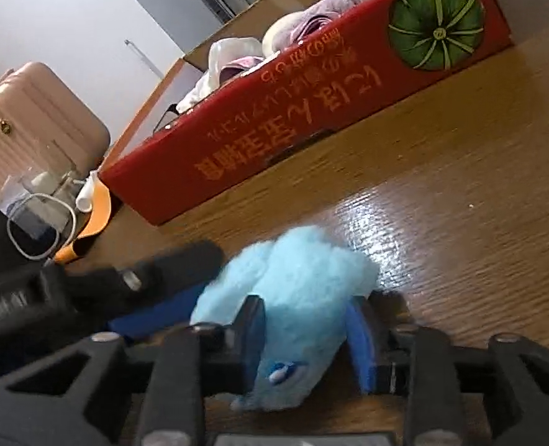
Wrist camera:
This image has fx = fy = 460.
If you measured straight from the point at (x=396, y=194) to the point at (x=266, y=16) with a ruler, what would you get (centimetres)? Just about 33.1 cm.
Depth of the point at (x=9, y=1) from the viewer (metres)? Looks like 2.571 m.
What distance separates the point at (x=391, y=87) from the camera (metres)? I'd estimate 0.268 m.
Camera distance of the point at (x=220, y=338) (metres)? 0.100 m from the camera.
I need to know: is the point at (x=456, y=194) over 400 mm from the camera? No.
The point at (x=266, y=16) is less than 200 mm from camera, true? No.
